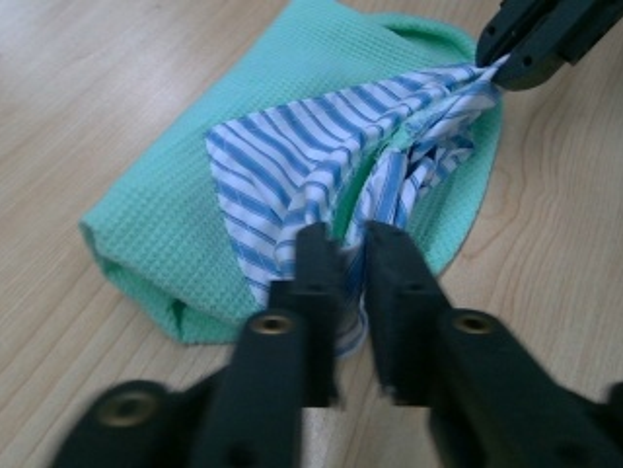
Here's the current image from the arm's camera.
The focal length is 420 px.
the surface at column 283, row 195 camera range = 14.5 centimetres
depth at the cloth at pixel column 349, row 166 = 14.7 centimetres
real distance the surface at column 411, row 231 to the cloth at pixel column 349, row 166 = 3.2 centimetres
depth reading for the surface at column 411, row 231 = 15.3 centimetres
nearer item, the surface at column 551, row 53 vs the surface at column 86, row 309 = the surface at column 551, row 53
the surface at column 300, row 53 distance from viewpoint = 19.1 centimetres
nearer of the surface at column 477, row 151 and the surface at column 226, row 277 = the surface at column 226, row 277
